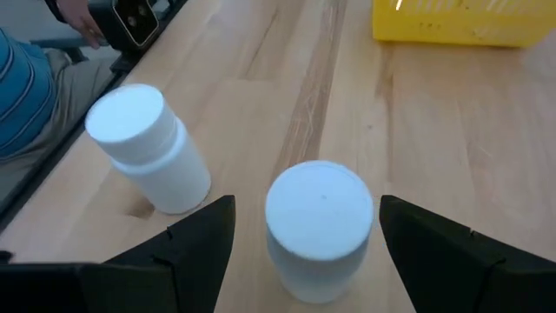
- Would a small pan to the left move the yellow basket at (x=510, y=23) closer to the edge of the picture?
- yes
- Would turning the camera to the right make the yellow basket at (x=510, y=23) drift toward the edge of the frame?
- no
